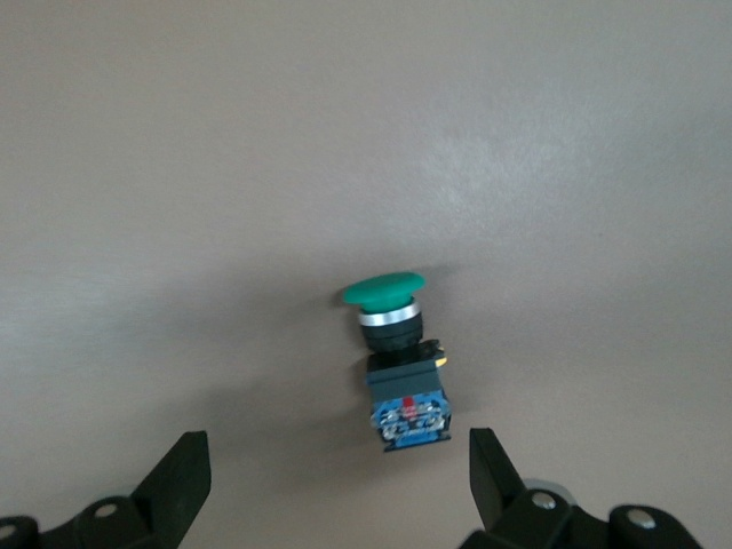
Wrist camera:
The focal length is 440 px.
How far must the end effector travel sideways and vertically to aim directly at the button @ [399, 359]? Right 2.5 cm / up 1.8 cm.
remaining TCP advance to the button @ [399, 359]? About 3.6 cm.
